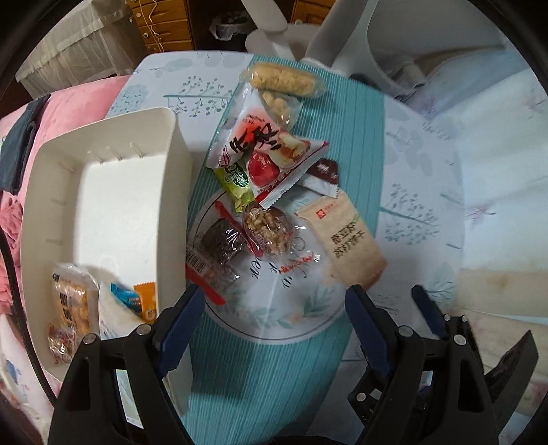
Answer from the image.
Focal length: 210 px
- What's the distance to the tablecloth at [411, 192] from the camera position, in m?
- The depth is 0.263 m.
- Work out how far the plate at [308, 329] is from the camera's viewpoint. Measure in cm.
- The depth is 23.2 cm.
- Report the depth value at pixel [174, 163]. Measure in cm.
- That's 16.4 cm.
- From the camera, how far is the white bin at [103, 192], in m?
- Somewhere near 0.217 m.
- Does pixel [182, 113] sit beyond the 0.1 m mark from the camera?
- yep
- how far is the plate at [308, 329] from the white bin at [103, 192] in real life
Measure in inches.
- It's about 12.8 in.
